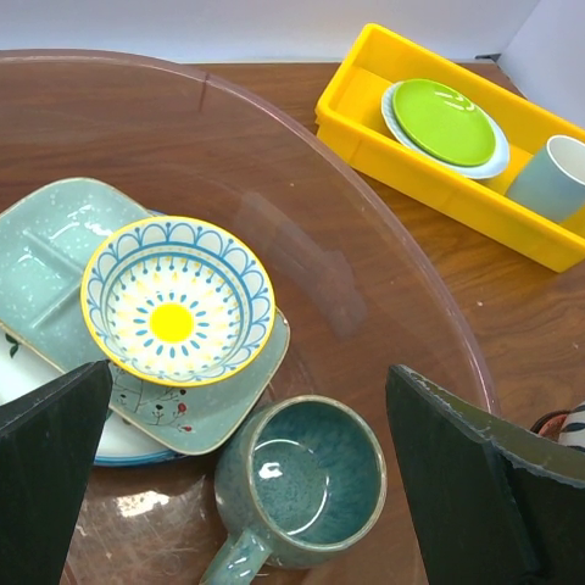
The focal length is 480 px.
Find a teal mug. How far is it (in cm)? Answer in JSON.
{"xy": [301, 475], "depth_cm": 35.3}
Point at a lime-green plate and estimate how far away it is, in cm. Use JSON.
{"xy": [440, 121], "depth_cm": 61.5}
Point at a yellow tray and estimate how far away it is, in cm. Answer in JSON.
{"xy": [362, 98], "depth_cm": 65.9}
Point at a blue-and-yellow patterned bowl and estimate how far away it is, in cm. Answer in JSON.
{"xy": [176, 299], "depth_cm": 34.5}
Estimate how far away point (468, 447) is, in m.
0.089
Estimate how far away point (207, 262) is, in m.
0.346
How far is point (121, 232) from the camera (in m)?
0.306
